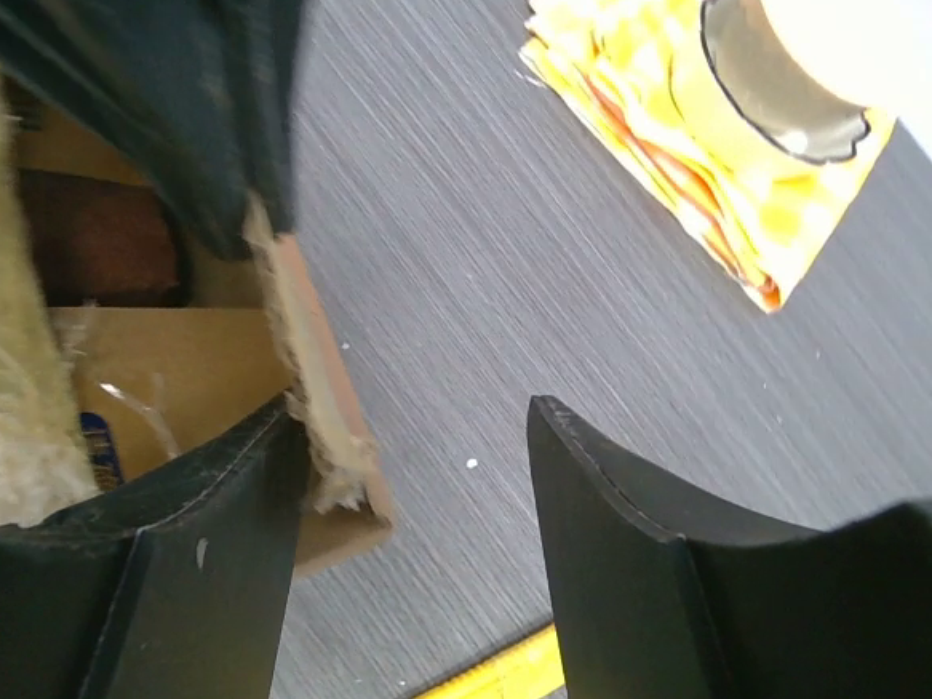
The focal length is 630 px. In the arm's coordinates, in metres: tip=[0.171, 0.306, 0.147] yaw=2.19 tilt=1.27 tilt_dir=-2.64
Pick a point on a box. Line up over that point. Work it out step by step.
Box: pixel (251, 338)
Going straight down, the gripper lands at: (316, 486)
Gap right in the picture ~ -0.038 m
Gap up in the picture ~ 0.024 m
Picture right, in the arm's axes = (cos(yaw), sin(yaw)) = (cos(2.19), sin(2.19)) = (-0.580, 0.814)
Picture up, in the arm's axes = (-sin(yaw), cos(yaw)) = (-0.814, -0.580)
Move = gap right * picture right + gap up * picture up = -0.038 * (-0.580, 0.814) + 0.024 * (-0.814, -0.580) = (0.003, -0.045) m
Goal = tip + move = (0.171, 0.306) + (0.003, -0.045) = (0.174, 0.261) m
Length of the move = sqrt(0.003**2 + (-0.045)**2) = 0.045 m
Lined up before moving (within 0.02 m)? 0.045 >= 0.02, so no
